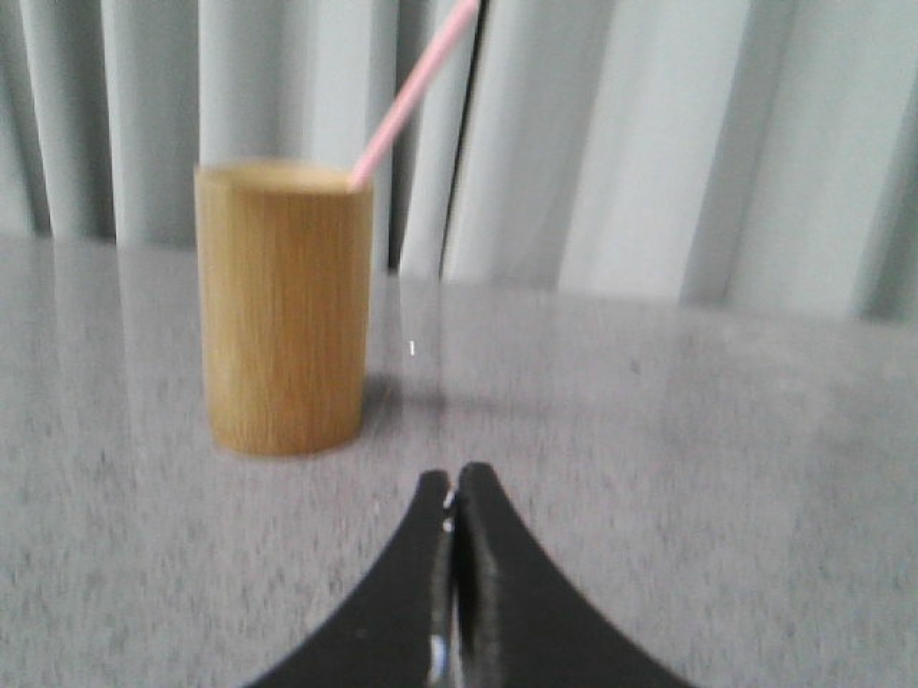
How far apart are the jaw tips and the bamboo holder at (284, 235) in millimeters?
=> 216 mm
